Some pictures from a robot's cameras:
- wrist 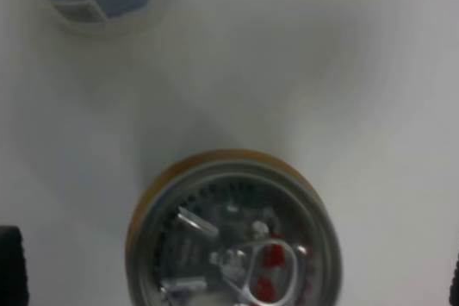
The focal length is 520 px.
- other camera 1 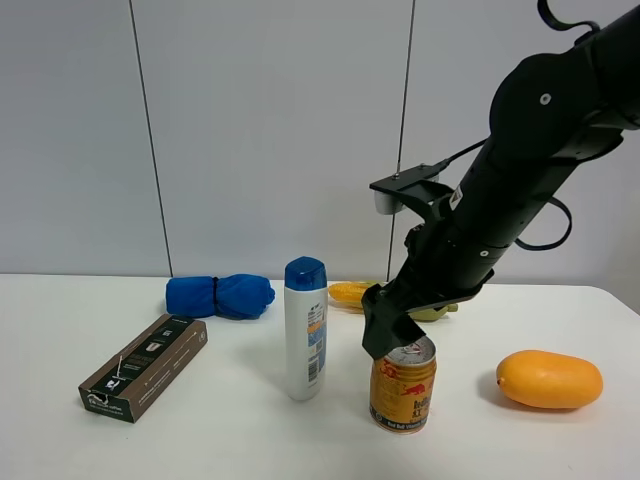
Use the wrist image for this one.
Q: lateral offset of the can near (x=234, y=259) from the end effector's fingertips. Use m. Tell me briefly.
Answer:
Roughly 0.003 metres left for the can near (x=234, y=259).
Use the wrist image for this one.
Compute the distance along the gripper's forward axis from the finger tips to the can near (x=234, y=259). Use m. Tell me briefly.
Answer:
0.022 metres or so.
